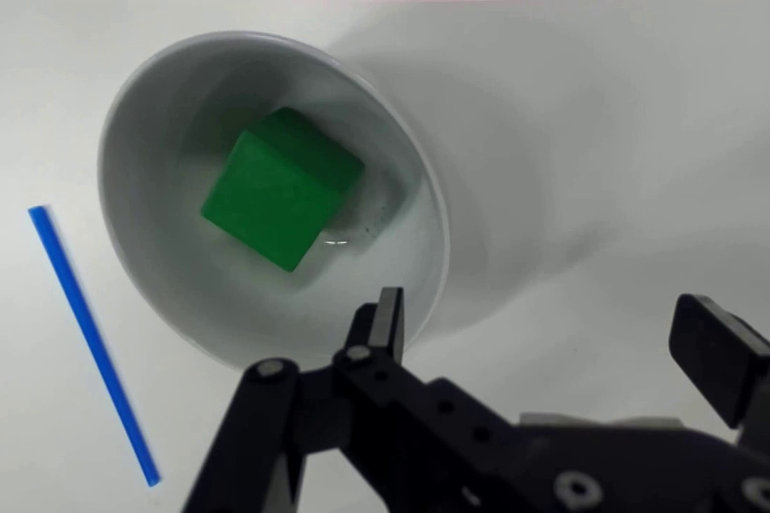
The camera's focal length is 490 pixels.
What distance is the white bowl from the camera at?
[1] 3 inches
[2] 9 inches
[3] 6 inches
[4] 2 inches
[2] 9 inches
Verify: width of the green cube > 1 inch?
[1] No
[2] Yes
[2] Yes
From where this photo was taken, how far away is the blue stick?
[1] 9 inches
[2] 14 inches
[2] 14 inches
